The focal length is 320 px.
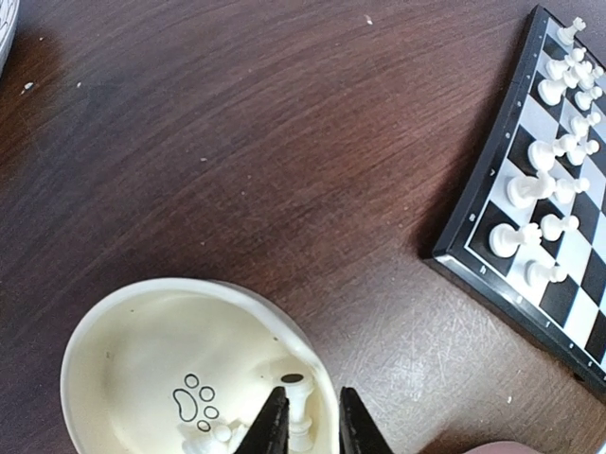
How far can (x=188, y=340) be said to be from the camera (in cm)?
12.6

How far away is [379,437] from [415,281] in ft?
0.35

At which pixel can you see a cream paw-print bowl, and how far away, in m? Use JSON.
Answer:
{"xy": [114, 378], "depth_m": 0.120}

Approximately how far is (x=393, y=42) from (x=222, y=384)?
0.731 ft

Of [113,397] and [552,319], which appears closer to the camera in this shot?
[113,397]

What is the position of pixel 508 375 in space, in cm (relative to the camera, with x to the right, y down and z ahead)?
(12.4, 8.8, 16.1)

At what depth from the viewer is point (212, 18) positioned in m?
0.17

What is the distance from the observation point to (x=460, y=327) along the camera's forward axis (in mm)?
162

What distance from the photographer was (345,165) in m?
0.17

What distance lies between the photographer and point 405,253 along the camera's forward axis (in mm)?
163

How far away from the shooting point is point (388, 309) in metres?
0.16

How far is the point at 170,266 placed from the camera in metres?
0.15

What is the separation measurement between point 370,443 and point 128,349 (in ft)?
0.37

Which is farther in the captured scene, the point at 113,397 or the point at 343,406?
the point at 113,397

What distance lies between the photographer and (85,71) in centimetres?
15.8

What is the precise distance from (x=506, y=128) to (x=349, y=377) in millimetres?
172

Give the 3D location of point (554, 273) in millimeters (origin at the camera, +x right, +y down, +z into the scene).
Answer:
(128, 20, 134)
